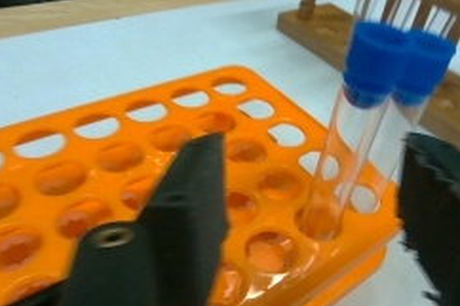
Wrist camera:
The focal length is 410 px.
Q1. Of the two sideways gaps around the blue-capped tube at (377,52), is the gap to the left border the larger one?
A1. yes

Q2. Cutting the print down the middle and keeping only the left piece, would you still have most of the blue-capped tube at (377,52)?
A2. no

